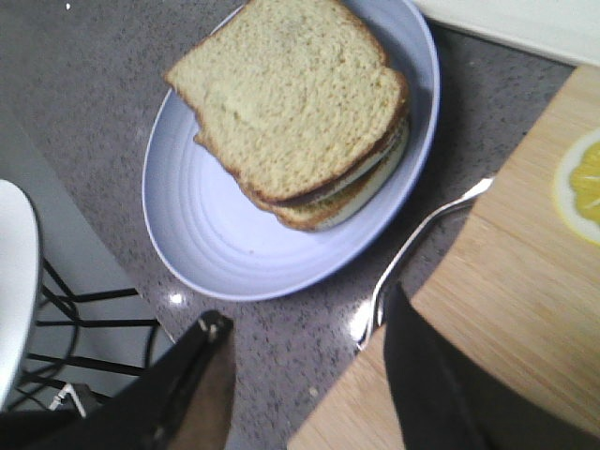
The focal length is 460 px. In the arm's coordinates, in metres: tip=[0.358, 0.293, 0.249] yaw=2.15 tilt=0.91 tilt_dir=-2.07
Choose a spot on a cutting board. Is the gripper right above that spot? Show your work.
Cutting board: at (511, 295)
Where the gripper would land: (456, 375)
Error right in the picture ~ 0.033 m
Error up in the picture ~ 0.031 m
Picture right, in the arm's axes = (cos(yaw), sin(yaw)) = (cos(2.15), sin(2.15)) = (-0.547, 0.837)
Picture up, in the arm's axes = (-sin(yaw), cos(yaw)) = (-0.837, -0.547)
Move = error right * picture right + error up * picture up = 0.033 * (-0.547, 0.837) + 0.031 * (-0.837, -0.547) = (-0.044, 0.011) m
Goal = tip + move = (0.358, 0.293) + (-0.044, 0.011) = (0.314, 0.304) m
Length of the move = sqrt((-0.044)**2 + 0.011**2) = 0.045 m
Lined up (within 0.02 m)? 0.045 >= 0.02, so no
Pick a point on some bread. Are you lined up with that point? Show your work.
Bread: at (294, 94)
Where the gripper would land: (456, 375)
Error right in the picture ~ -0.047 m
Error up in the picture ~ 0.143 m
Picture right, in the arm's axes = (cos(yaw), sin(yaw)) = (cos(2.15), sin(2.15)) = (-0.547, 0.837)
Picture up, in the arm's axes = (-sin(yaw), cos(yaw)) = (-0.837, -0.547)
Move = error right * picture right + error up * picture up = -0.047 * (-0.547, 0.837) + 0.143 * (-0.837, -0.547) = (-0.094, -0.118) m
Goal = tip + move = (0.358, 0.293) + (-0.094, -0.118) = (0.264, 0.175) m
Length of the move = sqrt((-0.094)**2 + (-0.118)**2) = 0.151 m
Lined up (within 0.02 m)? 0.151 >= 0.02, so no
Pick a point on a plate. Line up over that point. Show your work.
Plate: at (228, 248)
Where the gripper would land: (456, 375)
Error right in the picture ~ -0.143 m
Error up in the picture ~ 0.091 m
Picture right, in the arm's axes = (cos(yaw), sin(yaw)) = (cos(2.15), sin(2.15)) = (-0.547, 0.837)
Picture up, in the arm's axes = (-sin(yaw), cos(yaw)) = (-0.837, -0.547)
Move = error right * picture right + error up * picture up = -0.143 * (-0.547, 0.837) + 0.091 * (-0.837, -0.547) = (0.002, -0.169) m
Goal = tip + move = (0.358, 0.293) + (0.002, -0.169) = (0.360, 0.124) m
Length of the move = sqrt(0.002**2 + (-0.169)**2) = 0.169 m
Lined up already (within 0.02 m)? 0.169 >= 0.02, so no
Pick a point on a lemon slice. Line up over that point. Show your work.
Lemon slice: at (577, 172)
Where the gripper would land: (456, 375)
Error right in the picture ~ 0.069 m
Error up in the picture ~ 0.077 m
Picture right, in the arm's axes = (cos(yaw), sin(yaw)) = (cos(2.15), sin(2.15)) = (-0.547, 0.837)
Picture up, in the arm's axes = (-sin(yaw), cos(yaw)) = (-0.837, -0.547)
Move = error right * picture right + error up * picture up = 0.069 * (-0.547, 0.837) + 0.077 * (-0.837, -0.547) = (-0.102, 0.016) m
Goal = tip + move = (0.358, 0.293) + (-0.102, 0.016) = (0.256, 0.309) m
Length of the move = sqrt((-0.102)**2 + 0.016**2) = 0.103 m
Lined up already (within 0.02 m)? 0.103 >= 0.02, so no
